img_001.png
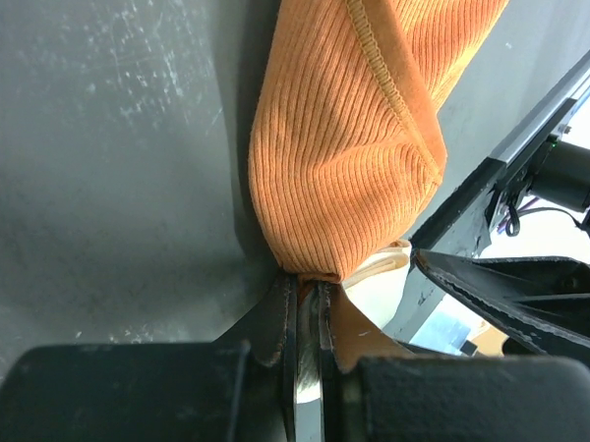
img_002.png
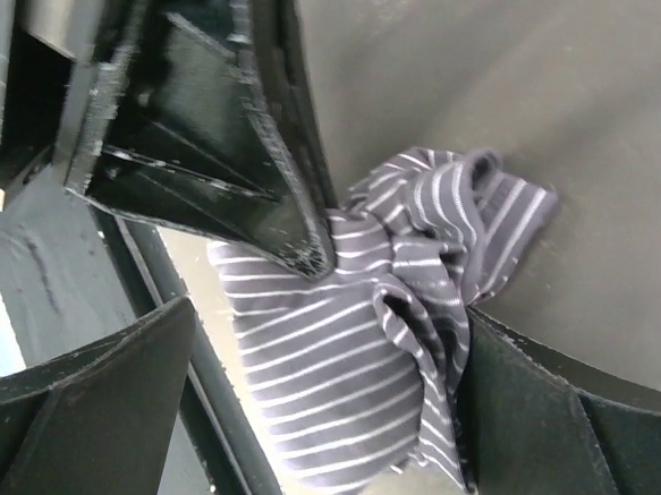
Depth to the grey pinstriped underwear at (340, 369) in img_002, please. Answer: Its depth is about 13.8 centimeters.
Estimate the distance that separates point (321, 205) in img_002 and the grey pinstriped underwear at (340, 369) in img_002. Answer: Close to 5.1 centimeters.
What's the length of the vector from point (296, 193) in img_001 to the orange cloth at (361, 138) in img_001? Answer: Roughly 2.4 centimeters in a straight line.
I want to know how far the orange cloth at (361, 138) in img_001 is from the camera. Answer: The camera is 10.4 centimeters from the orange cloth at (361, 138) in img_001.
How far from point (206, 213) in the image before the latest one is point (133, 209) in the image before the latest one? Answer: My estimate is 2.2 centimeters.
